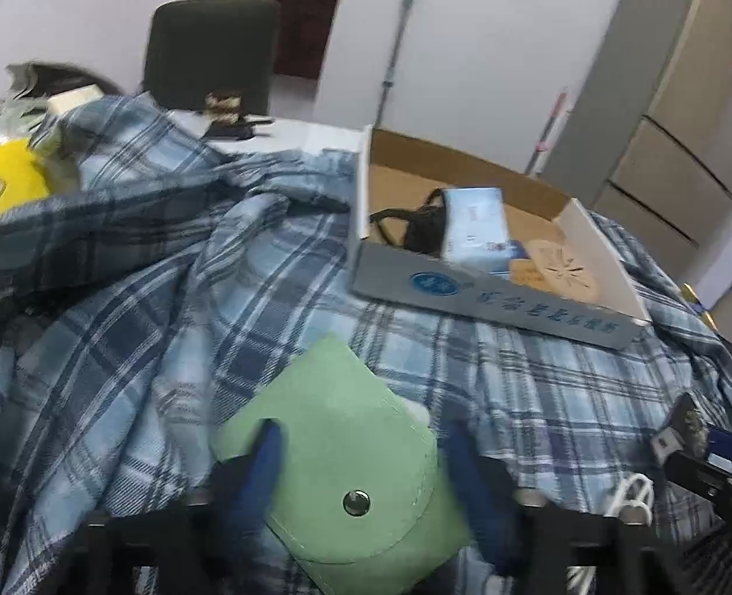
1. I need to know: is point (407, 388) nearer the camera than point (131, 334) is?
no
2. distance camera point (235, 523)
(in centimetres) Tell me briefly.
From the viewpoint of this photo, point (235, 523) is 6.6 centimeters away.
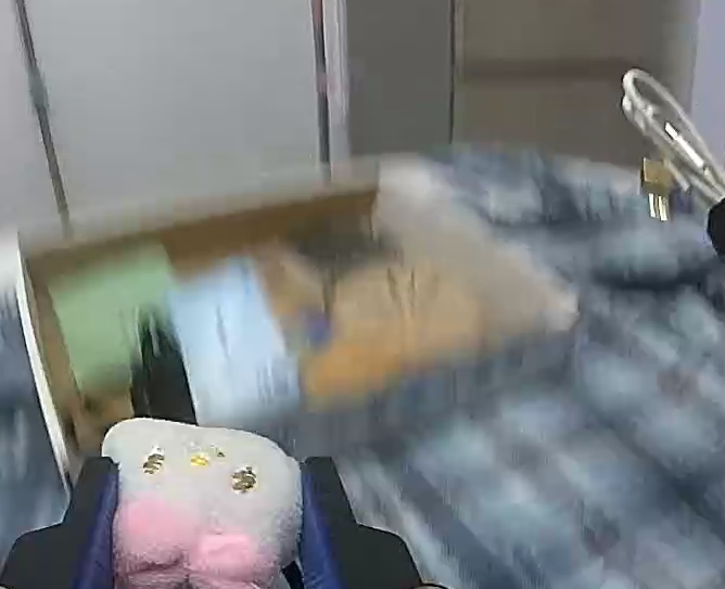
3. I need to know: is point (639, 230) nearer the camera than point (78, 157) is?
yes
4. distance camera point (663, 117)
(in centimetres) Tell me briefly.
From the viewpoint of this photo, point (663, 117) is 20.8 centimeters away.
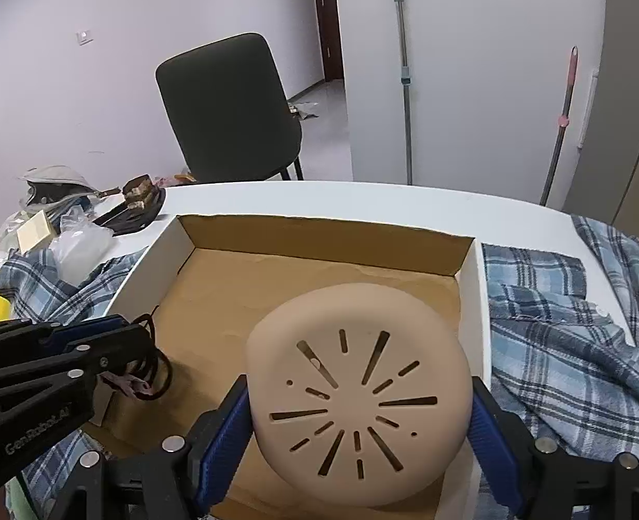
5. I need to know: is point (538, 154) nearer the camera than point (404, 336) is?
no
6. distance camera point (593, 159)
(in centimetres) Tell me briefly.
From the viewpoint of this photo, point (593, 159) is 74.3 centimeters away.
